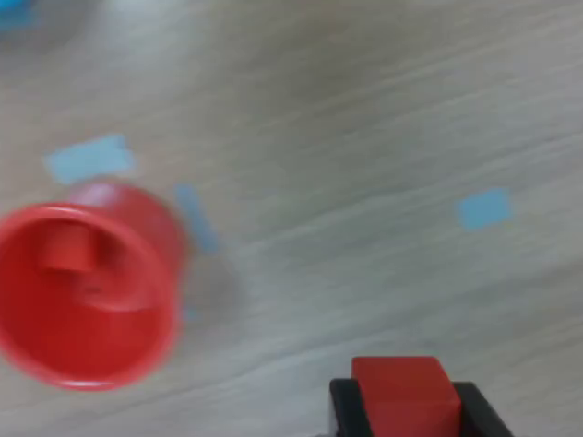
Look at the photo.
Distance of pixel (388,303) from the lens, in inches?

Around 13.5 inches.

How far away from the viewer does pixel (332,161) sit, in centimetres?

The camera is 31.4 centimetres from pixel (332,161).

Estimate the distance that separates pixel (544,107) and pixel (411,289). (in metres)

Estimated: 0.125 metres.

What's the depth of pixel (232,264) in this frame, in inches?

I'd say 13.2 inches.

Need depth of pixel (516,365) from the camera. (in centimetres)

35.8 centimetres or so.

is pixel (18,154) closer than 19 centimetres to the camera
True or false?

false

